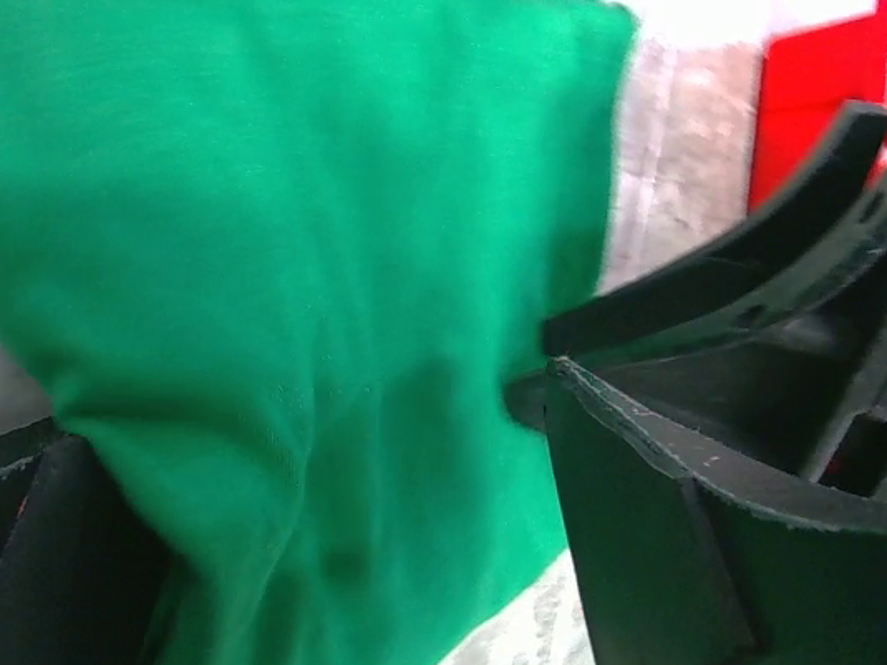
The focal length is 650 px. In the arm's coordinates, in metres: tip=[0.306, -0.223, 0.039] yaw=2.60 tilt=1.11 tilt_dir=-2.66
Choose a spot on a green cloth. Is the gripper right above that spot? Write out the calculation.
Green cloth: at (262, 168)
Going straight down, the gripper lands at: (332, 364)
Gap right in the image: about -0.023 m
Gap up in the image: about 0.044 m
Image right, in the arm's axes = (cos(yaw), sin(yaw)) = (cos(2.60), sin(2.60)) = (-0.857, 0.516)
Image up, in the arm's axes = (-sin(yaw), cos(yaw)) = (-0.516, -0.857)
Move = gap right * image right + gap up * image up = -0.023 * (-0.857, 0.516) + 0.044 * (-0.516, -0.857) = (-0.003, -0.050) m
New position = tip + move = (0.306, -0.223) + (-0.003, -0.050) = (0.303, -0.273) m
Distance to move = sqrt((-0.003)^2 + (-0.050)^2) = 0.050 m
Lined up (within 0.02 m)? 0.050 >= 0.02, so no
